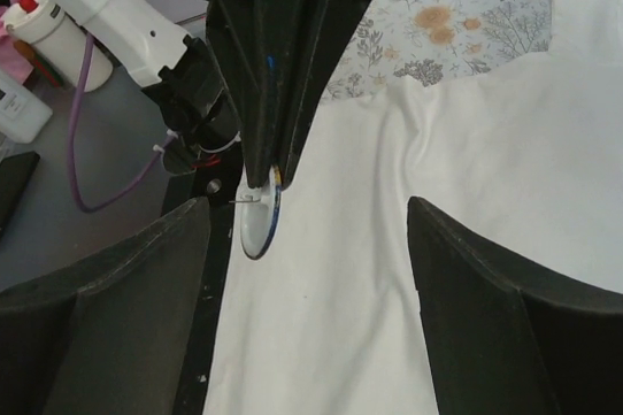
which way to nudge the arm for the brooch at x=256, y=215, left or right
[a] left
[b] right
[a]
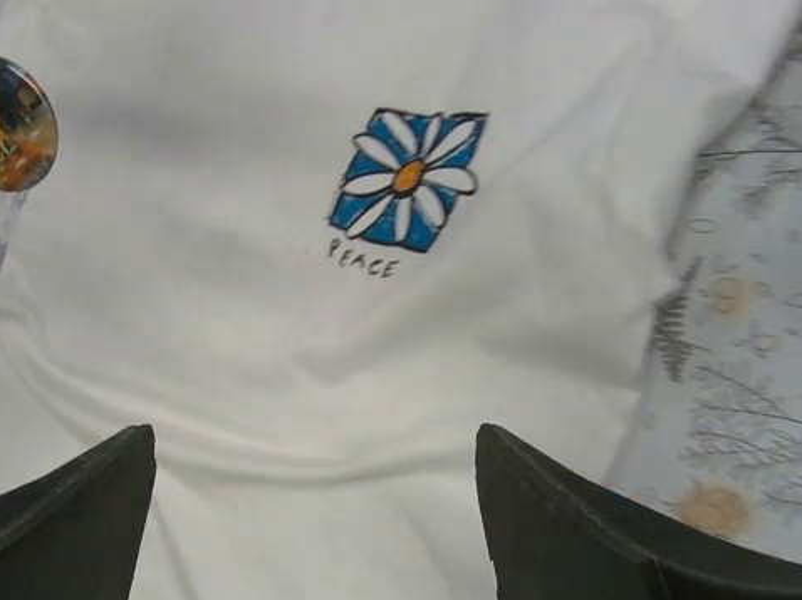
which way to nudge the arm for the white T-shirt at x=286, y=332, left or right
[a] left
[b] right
[a]
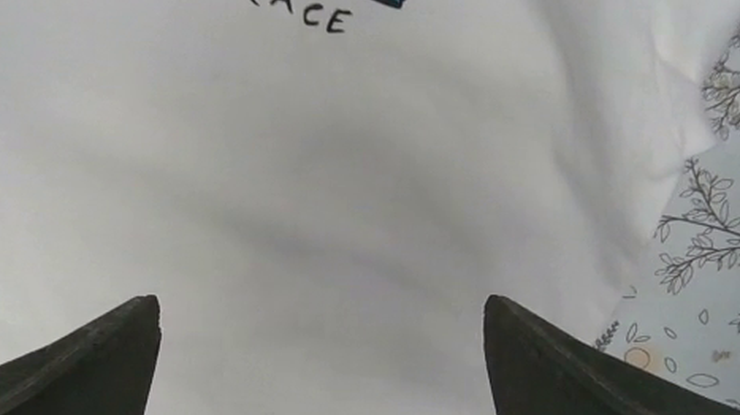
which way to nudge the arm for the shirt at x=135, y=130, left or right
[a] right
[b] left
[b]
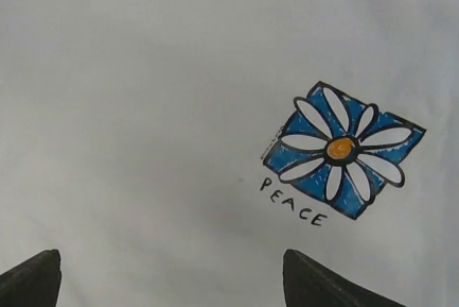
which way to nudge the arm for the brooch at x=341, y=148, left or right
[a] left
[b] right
[b]
